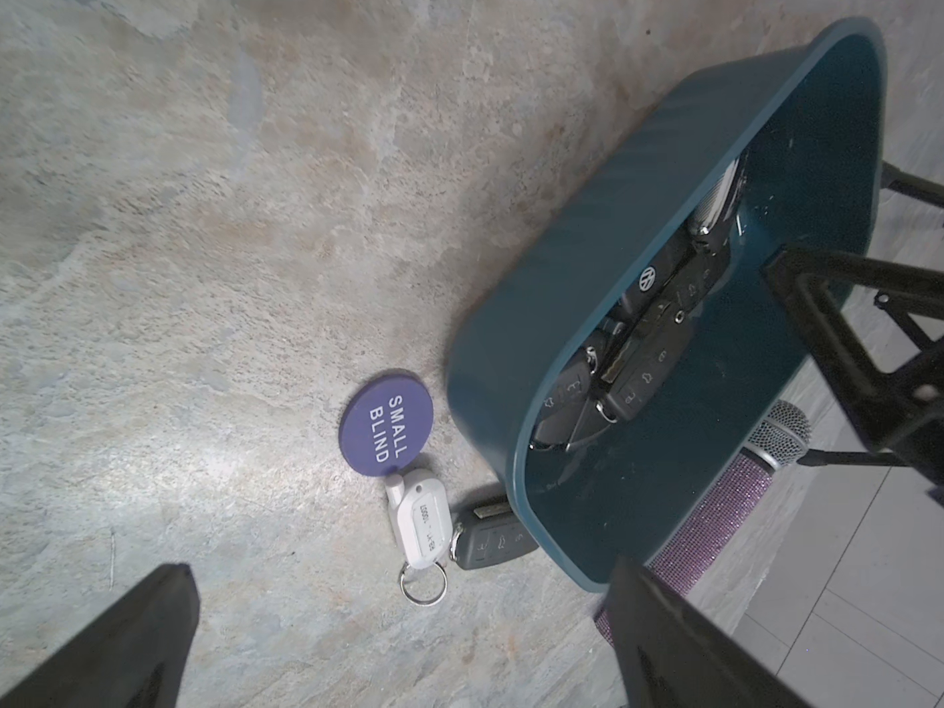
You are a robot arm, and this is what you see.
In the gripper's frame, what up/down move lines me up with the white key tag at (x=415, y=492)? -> Down by 7.4 cm.
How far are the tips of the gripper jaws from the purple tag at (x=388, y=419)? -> 10.6 cm.
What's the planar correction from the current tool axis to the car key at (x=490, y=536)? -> Right by 4.7 cm, down by 11.9 cm.
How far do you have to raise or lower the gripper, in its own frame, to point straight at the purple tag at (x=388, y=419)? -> Down by 3.8 cm.
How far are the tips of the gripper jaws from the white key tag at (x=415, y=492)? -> 12.0 cm.
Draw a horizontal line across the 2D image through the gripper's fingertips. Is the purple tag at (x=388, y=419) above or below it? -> Above.
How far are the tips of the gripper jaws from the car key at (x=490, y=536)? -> 16.7 cm.
